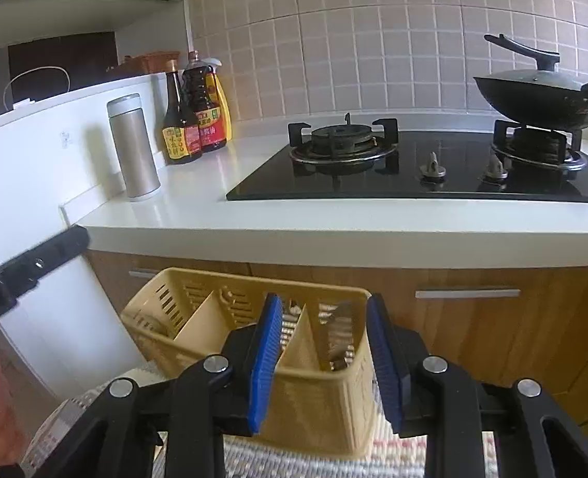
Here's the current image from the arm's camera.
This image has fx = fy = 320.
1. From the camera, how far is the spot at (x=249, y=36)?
31.2 inches.
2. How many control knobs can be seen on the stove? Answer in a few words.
Two knobs
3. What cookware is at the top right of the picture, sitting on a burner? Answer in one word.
Wok
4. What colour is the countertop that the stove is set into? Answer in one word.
White
